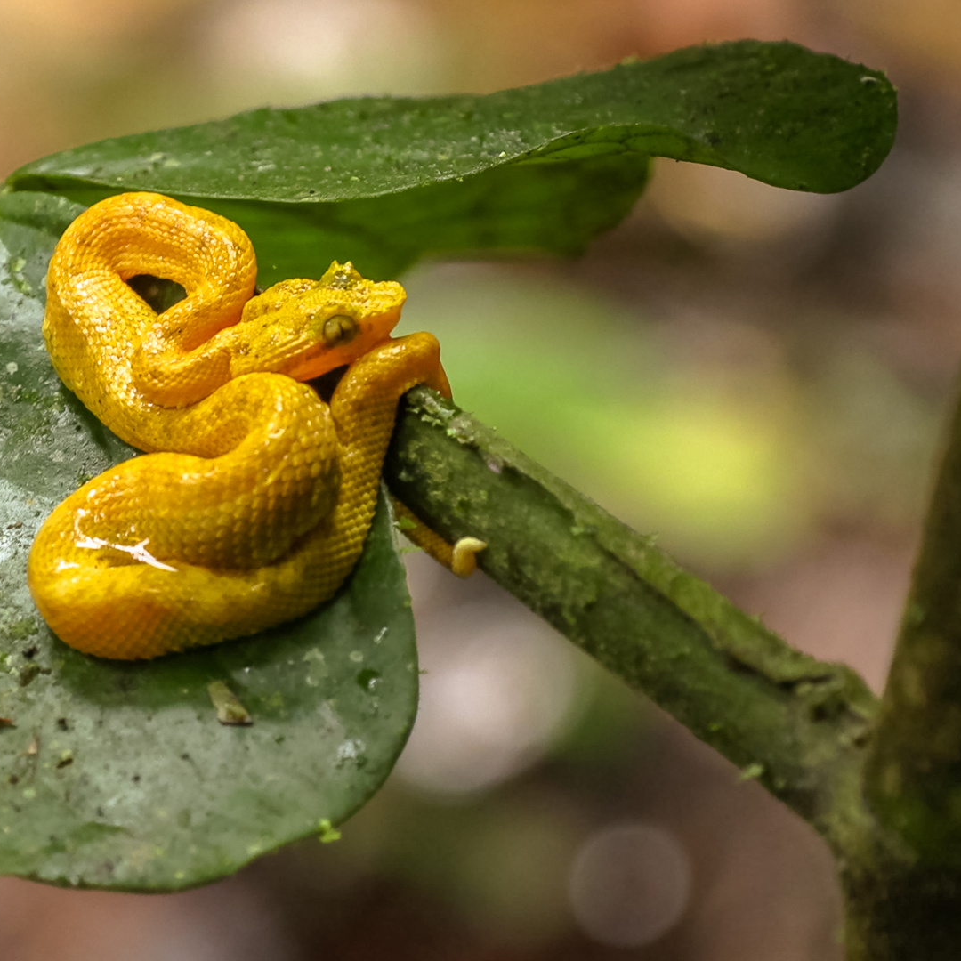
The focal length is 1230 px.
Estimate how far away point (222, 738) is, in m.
0.196
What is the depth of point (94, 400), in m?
0.232
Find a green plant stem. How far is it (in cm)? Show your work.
Position in the image: (640, 611)
Edge pixels: (397, 423), (855, 779)
Apparent size = √((855 - 397)² + (779 - 423)²) = 580 px
Real size ≈ 9.0 cm
Distance = focal length × real size / apparent size = 1230 × 9.0 / 580 = 19.1 cm
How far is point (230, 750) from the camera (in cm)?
19.5
